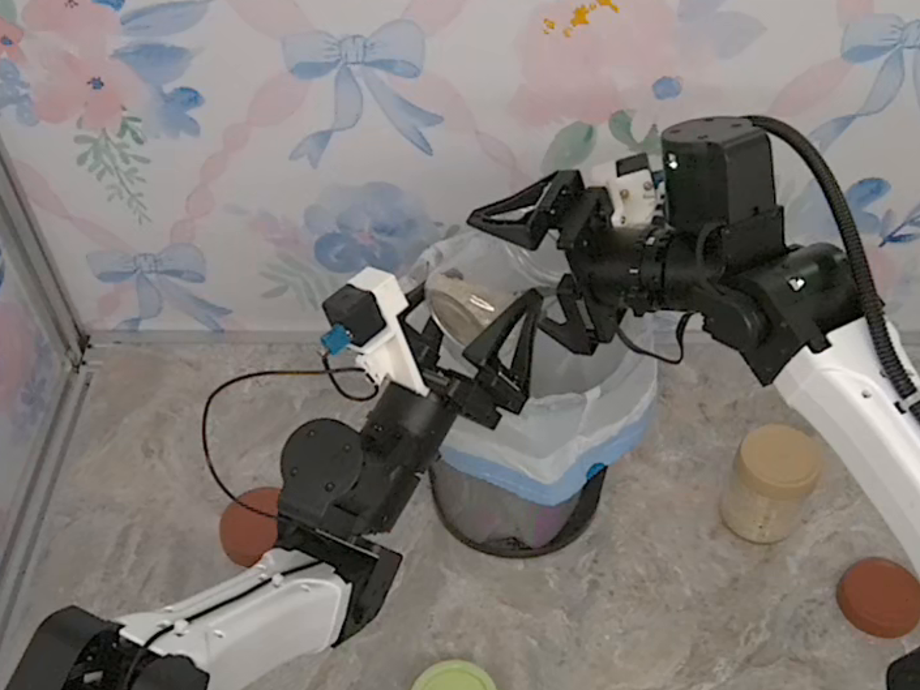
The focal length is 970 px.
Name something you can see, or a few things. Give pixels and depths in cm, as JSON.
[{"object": "black mesh trash bin", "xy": [492, 519], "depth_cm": 98.0}, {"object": "tan lid jar", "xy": [769, 484], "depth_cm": 96.0}]
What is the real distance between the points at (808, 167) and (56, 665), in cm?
52.5
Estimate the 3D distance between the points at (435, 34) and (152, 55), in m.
0.285
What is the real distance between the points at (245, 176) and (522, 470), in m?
0.502
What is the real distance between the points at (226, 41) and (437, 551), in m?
0.559
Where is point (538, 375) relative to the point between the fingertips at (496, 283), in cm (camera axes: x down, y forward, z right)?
7.1, -2.6, 3.0
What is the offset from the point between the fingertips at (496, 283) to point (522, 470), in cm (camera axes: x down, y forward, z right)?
14.4, 10.6, 2.4
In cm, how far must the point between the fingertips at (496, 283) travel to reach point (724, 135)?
20.5
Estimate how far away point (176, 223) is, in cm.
113.8
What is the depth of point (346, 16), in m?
0.950
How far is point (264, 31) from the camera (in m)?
0.962
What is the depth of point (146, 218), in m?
1.136
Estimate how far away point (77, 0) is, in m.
0.937
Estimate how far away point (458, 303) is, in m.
0.702
